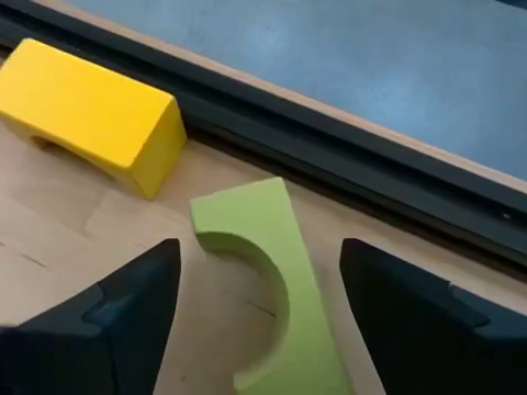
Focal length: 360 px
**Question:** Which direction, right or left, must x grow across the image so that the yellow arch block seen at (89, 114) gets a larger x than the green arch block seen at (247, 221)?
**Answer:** left

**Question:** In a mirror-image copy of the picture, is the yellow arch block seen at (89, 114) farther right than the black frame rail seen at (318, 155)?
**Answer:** yes

